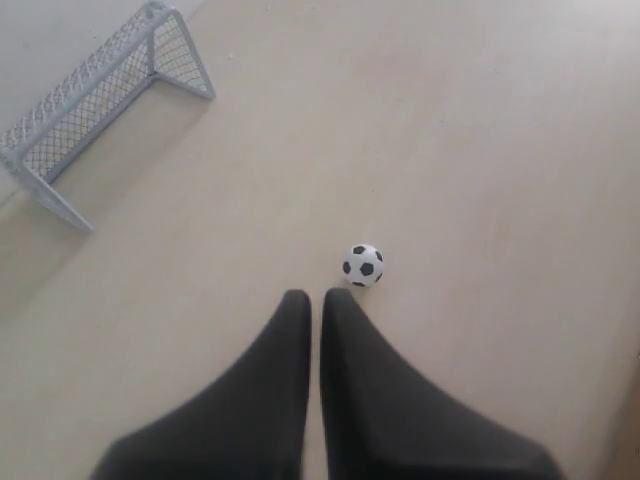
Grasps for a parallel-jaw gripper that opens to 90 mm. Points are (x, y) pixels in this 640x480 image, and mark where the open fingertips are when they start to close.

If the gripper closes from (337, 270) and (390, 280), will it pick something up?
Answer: Yes

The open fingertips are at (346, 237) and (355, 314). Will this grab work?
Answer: Yes

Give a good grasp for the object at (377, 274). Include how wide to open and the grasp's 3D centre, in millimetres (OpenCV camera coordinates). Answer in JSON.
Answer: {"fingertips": [[332, 276], [395, 268]], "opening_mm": 54, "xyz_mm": [39, 47, 415]}

